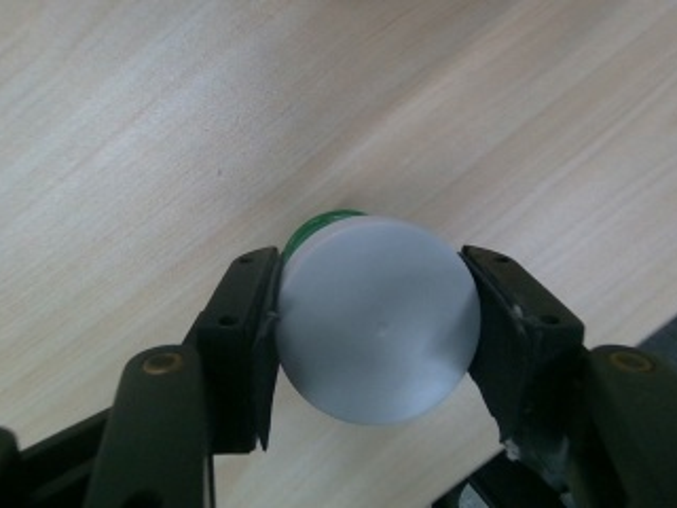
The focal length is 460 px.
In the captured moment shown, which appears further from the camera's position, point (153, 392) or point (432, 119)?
point (432, 119)

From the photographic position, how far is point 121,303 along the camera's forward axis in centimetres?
16.0

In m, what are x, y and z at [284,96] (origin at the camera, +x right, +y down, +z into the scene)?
(-0.018, -0.053, 0.154)

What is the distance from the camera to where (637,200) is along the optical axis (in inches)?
7.29

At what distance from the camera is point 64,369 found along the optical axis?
0.529 feet

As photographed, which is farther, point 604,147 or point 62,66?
point 604,147

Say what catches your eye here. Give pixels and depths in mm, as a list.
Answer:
- white cap [377, 322]: 84 mm

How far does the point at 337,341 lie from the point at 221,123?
0.10m

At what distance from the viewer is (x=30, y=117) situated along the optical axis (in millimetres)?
142

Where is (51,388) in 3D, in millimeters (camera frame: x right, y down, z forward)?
(-104, 49, 162)

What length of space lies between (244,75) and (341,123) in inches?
1.42

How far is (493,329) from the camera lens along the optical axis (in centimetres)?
8.5

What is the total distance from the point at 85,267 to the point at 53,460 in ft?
0.35

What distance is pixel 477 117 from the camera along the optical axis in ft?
0.55

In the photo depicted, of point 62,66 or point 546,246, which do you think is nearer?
point 62,66

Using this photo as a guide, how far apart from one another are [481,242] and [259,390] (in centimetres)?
12.5

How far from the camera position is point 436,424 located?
19.3 centimetres

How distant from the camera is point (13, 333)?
0.510 ft
